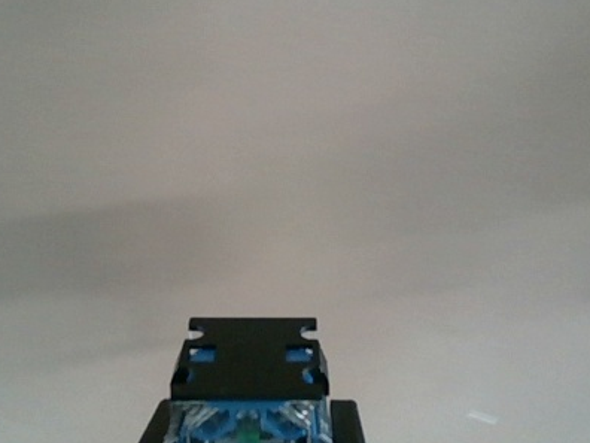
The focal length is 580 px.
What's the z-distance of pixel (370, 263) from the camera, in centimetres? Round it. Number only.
28
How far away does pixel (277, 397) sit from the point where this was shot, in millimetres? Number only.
128
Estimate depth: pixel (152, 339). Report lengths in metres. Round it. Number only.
0.28
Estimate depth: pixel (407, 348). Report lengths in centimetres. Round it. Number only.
32
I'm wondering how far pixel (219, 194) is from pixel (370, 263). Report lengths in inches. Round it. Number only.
3
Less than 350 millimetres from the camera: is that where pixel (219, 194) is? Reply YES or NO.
YES.
